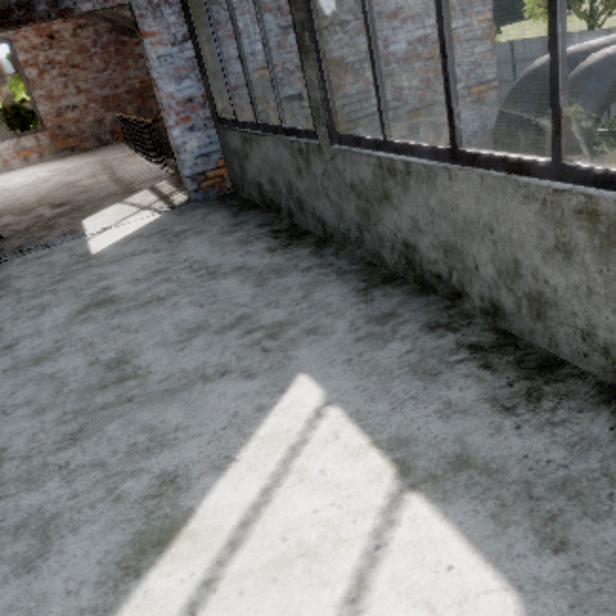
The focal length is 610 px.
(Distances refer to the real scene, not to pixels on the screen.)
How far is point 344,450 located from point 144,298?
2767 mm

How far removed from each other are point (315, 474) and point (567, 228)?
1.43 m

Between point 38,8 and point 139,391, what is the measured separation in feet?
16.3

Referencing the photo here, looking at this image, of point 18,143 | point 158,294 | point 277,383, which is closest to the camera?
point 277,383

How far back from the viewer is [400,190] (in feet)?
12.0

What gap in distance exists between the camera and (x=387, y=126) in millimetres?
3653

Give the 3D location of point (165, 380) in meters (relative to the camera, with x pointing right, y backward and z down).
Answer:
(-0.80, -3.45, 0.42)

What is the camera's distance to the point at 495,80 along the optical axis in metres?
8.66

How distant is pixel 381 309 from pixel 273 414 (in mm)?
1109

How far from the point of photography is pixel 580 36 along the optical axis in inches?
1052

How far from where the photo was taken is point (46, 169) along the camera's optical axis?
47.4ft

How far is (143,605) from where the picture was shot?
1.99 m

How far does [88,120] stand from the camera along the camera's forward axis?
1625 cm

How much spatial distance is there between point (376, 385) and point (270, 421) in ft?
1.77

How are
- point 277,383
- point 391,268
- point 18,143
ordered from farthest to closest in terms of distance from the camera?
point 18,143, point 391,268, point 277,383

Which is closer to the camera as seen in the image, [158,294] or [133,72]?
[158,294]

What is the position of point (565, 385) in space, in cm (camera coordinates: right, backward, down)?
(111, -258, 34)

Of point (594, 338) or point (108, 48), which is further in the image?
point (108, 48)

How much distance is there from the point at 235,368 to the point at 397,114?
5883 mm

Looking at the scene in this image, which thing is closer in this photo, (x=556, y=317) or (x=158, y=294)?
(x=556, y=317)

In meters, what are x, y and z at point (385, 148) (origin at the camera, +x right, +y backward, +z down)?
(0.48, -3.72, -0.95)

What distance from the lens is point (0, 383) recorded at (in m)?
3.90

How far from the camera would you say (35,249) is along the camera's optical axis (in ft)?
23.5
